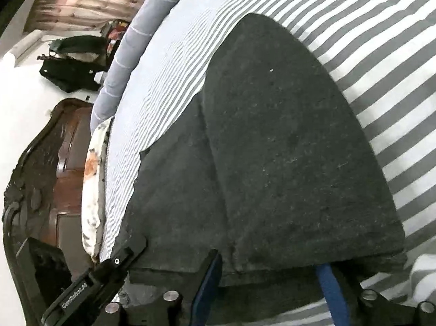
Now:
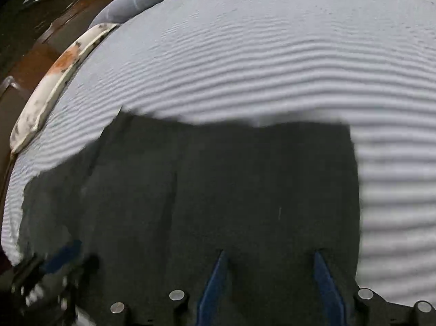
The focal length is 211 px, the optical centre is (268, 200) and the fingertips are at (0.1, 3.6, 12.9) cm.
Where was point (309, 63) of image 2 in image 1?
[227, 24]
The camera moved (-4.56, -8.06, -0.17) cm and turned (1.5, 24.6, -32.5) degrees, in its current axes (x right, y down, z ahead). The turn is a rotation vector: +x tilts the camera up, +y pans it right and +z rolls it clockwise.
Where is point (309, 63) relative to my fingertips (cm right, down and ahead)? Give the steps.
Same point in image 1: (227, 24)
Lens distortion: too large to triangulate
Depth by eye ~ 18.1 cm
Right of the camera ~ 4.1 cm
Down from the camera ~ -14.1 cm
From the fingertips = (right, down, depth) - fingertips = (4.1, -14.1, 18.1) - (0.1, 3.6, 12.9) = (4.0, -17.7, 5.2) cm
Would closing now pinch that exact spot? no
